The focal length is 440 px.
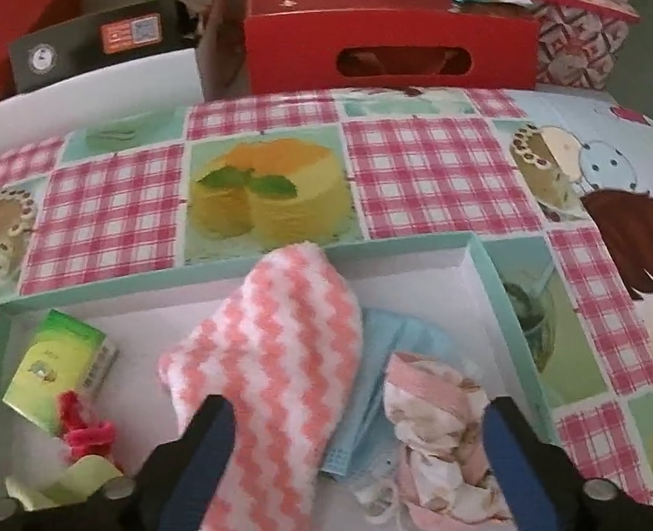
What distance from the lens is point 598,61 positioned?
49.5 cm

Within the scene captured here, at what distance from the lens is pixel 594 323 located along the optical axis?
23.3cm

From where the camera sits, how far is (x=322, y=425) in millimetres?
169

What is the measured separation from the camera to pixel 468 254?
24.1 cm

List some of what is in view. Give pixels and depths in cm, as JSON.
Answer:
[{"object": "pink striped cloth", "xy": [269, 410], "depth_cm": 17.3}, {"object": "patterned cloth", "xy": [438, 459], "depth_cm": 15.8}, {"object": "blue cloth", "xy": [361, 413], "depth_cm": 18.1}]

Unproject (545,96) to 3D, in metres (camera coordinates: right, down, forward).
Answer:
(0.215, -0.172, 0.372)

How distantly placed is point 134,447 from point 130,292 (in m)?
0.085

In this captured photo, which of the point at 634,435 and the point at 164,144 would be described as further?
the point at 164,144

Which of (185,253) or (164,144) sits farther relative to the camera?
(164,144)

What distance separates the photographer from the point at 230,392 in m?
0.172

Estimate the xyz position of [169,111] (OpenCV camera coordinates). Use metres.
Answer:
(-0.139, -0.135, 0.347)

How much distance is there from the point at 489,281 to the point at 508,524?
5.08 inches

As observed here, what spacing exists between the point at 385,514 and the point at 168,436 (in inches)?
4.45

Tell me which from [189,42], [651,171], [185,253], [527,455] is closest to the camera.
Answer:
[527,455]

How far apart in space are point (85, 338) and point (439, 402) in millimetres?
180

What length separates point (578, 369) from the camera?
0.217m

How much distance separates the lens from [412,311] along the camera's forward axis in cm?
23.7

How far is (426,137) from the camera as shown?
0.323 metres
